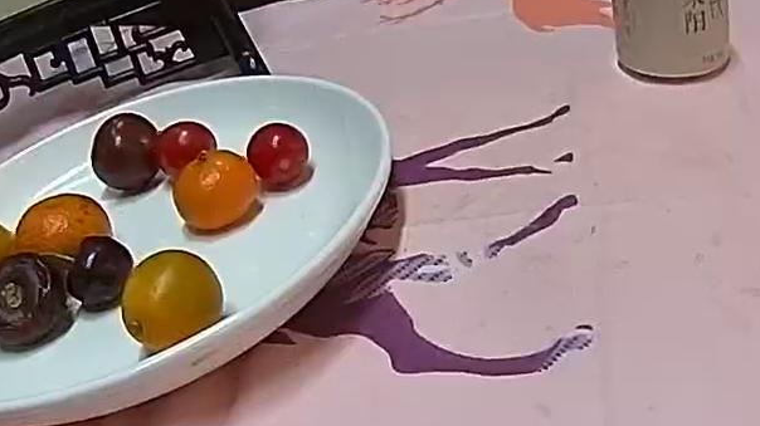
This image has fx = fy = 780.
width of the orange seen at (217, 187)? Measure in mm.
38 millimetres
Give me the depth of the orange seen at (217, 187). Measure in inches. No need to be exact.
13 inches
